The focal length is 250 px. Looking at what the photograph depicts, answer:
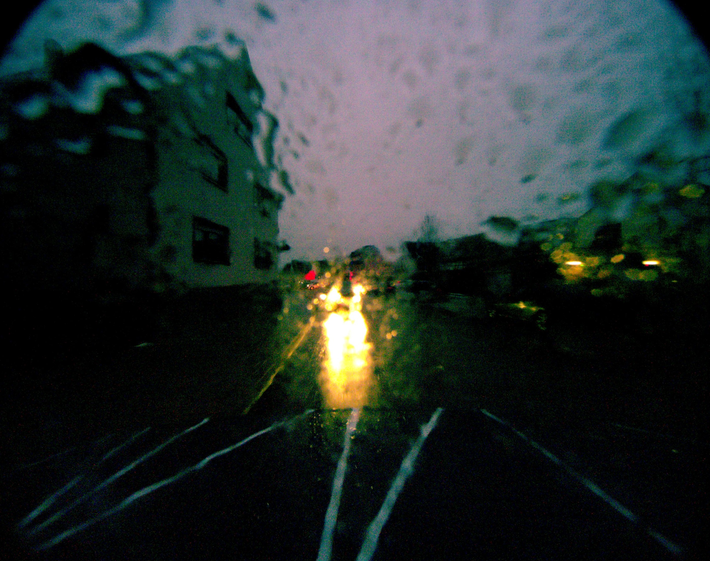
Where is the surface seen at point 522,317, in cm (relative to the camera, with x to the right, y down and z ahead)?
(552, 112, 830)

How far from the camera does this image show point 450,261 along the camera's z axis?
50473 mm

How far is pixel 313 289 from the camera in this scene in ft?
176

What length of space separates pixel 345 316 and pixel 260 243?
20.7 feet

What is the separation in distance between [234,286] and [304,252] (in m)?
50.7

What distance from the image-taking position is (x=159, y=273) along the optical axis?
648 cm

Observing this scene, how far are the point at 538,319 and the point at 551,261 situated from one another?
644 cm

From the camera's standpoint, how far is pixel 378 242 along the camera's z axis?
31.9 metres

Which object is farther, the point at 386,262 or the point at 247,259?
the point at 386,262

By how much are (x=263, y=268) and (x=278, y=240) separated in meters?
2.45

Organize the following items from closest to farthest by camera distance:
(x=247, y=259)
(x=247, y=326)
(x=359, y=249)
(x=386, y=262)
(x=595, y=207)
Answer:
(x=247, y=326)
(x=247, y=259)
(x=595, y=207)
(x=386, y=262)
(x=359, y=249)

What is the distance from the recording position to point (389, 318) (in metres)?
11.2

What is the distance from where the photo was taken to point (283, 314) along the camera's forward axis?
12574 mm

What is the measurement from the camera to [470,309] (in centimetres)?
1375

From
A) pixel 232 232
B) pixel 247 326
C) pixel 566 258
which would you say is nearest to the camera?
pixel 247 326

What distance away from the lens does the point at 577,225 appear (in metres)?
23.8

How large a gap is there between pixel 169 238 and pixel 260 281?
5.53 meters

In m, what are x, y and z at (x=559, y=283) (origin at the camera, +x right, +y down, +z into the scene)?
(9.57, 0.03, 11.76)

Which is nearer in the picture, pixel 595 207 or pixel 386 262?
pixel 595 207

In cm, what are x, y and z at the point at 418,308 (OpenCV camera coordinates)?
(393, 158, 1586)

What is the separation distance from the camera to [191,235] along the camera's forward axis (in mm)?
7609

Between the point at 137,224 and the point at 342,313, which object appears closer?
the point at 137,224

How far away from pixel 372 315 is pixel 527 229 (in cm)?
3531
